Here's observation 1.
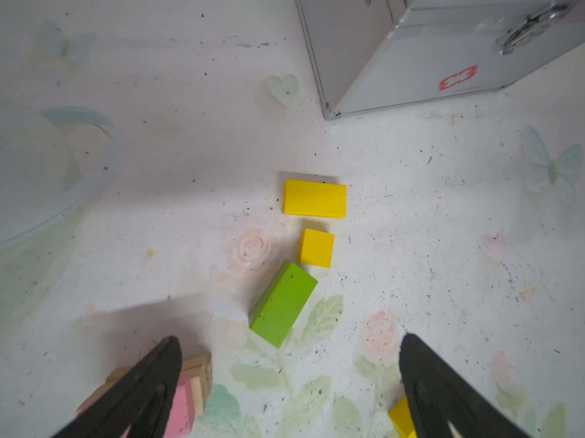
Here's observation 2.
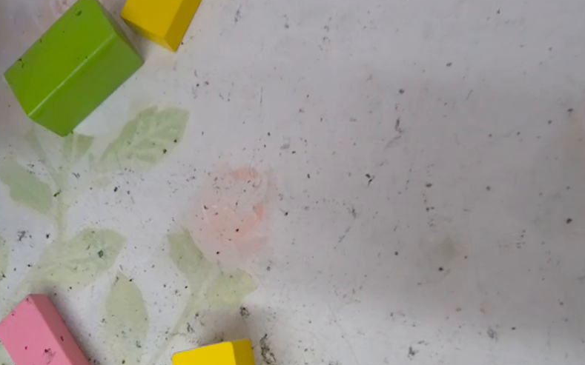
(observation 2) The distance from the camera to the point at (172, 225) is 26 centimeters.
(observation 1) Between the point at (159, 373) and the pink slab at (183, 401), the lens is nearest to the point at (159, 373).
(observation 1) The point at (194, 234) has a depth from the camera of 22 centimeters.
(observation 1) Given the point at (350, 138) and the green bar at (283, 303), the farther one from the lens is the point at (350, 138).
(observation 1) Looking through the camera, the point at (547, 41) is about 21 centimeters away.
